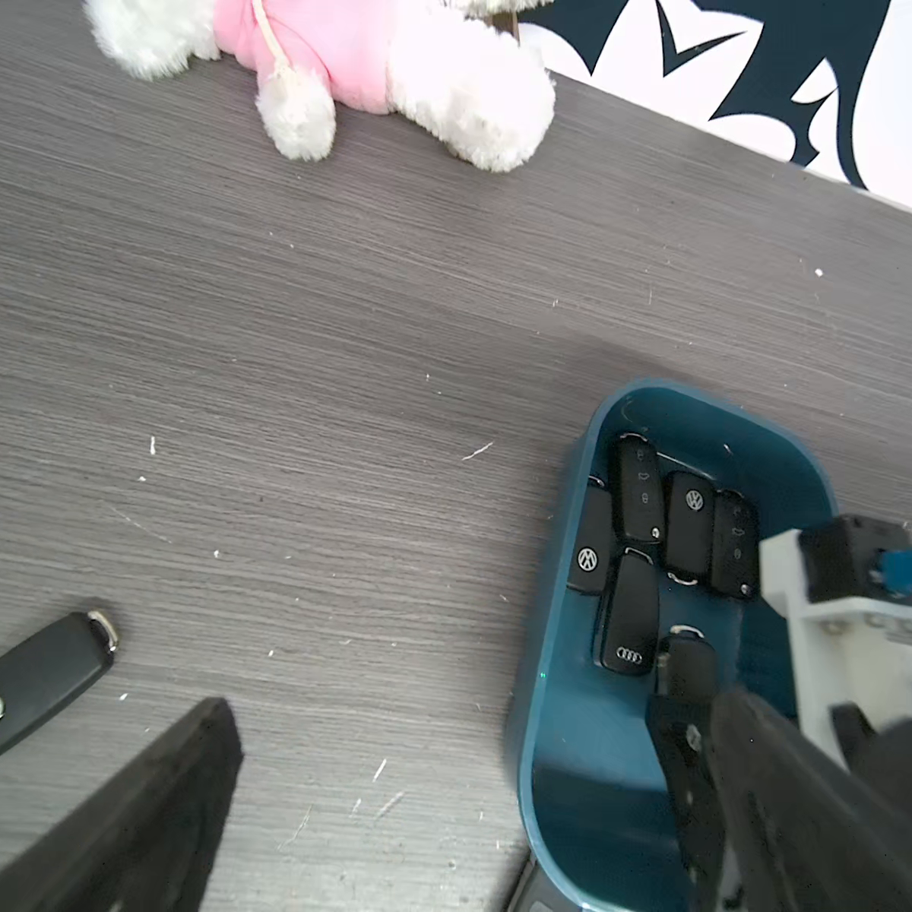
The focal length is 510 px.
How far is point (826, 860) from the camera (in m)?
0.07
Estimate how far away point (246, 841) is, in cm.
24.6
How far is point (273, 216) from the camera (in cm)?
34.2
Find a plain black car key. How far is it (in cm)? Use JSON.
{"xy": [27, 685], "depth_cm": 23.1}
